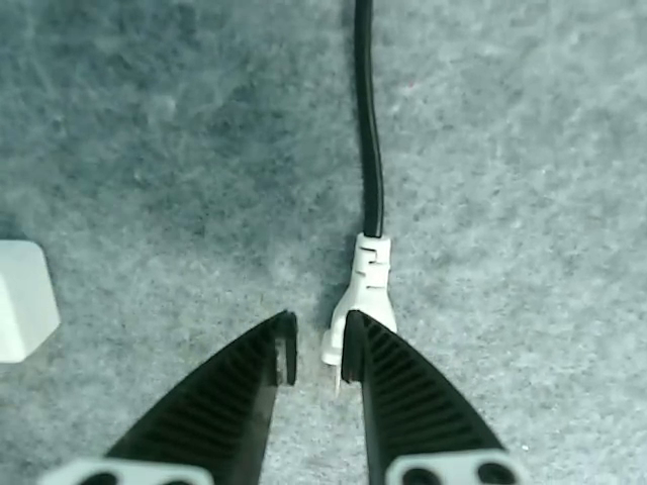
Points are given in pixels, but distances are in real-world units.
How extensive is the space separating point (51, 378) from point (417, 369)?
0.120 m

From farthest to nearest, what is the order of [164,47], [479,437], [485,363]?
[485,363], [164,47], [479,437]

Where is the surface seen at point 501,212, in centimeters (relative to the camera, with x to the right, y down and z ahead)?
(4.7, -0.8, 12.8)

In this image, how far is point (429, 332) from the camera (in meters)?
0.142

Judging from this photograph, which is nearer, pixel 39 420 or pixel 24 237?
pixel 24 237

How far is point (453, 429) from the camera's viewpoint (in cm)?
8.5

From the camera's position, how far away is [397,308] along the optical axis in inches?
5.48

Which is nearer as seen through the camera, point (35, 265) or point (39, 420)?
point (35, 265)

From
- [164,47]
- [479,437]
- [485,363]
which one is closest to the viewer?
[479,437]

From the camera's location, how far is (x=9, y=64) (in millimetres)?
112

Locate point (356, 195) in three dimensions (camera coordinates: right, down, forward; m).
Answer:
(0.006, -0.013, 0.126)

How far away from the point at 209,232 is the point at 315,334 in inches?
1.78

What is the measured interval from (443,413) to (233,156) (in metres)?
0.081

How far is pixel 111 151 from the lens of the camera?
0.396 feet

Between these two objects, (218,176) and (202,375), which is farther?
(218,176)

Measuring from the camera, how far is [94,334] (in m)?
0.142

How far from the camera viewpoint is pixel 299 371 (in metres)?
0.147

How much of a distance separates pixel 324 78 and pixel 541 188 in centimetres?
6.6

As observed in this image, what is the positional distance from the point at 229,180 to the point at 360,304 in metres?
0.050

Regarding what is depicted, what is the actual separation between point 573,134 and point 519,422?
3.81 inches

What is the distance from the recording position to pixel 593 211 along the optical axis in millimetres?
128

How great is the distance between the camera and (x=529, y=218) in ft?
0.421

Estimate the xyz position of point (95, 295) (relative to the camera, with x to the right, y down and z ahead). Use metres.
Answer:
(-0.071, 0.016, 0.137)
